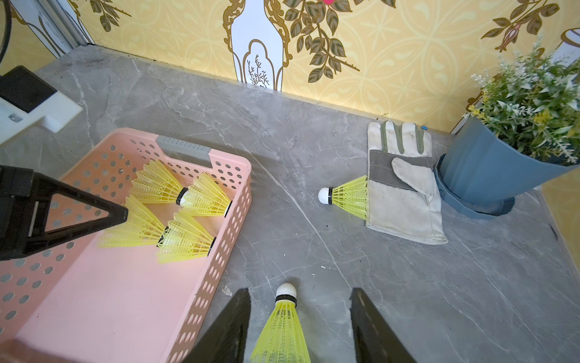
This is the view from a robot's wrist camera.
* **the spot at x=393, y=96 depth from viewpoint:** 469 millimeters
* **viewer distance to the loose shuttlecock at x=282, y=324:** 224 millimeters
* **extra depth of the spot at x=357, y=74 over the spot at x=166, y=221:** 146 millimeters
* **Euclidean distance the spot at x=393, y=96 to the loose shuttlecock at x=282, y=324:** 474 millimeters
* **the spot at x=398, y=194 camera depth:** 371 millimeters
* **nearest pick (the spot at x=346, y=210, the spot at x=254, y=23):** the spot at x=346, y=210
* **the spot at x=454, y=336 z distance from camera:** 263 millimeters
